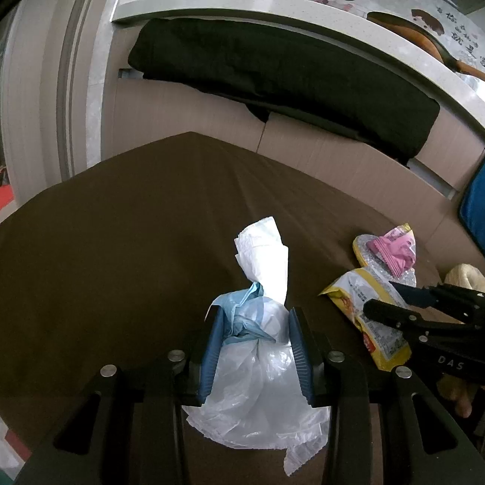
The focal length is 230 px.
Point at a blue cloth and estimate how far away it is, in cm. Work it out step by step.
Position in the image: (240, 303)
Edges: (236, 291), (251, 340)
Size in the image = √((251 − 236)² + (340 − 291)²) = 51 px
Actual size ≈ 2.8 cm
Depth = focal length × actual size ÷ size in the image = 230 × 2.8 ÷ 51 = 12.6 cm
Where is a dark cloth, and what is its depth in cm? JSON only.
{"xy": [301, 76], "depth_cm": 30.7}
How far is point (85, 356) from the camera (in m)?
0.103
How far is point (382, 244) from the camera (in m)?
0.242
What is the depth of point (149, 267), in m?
0.167
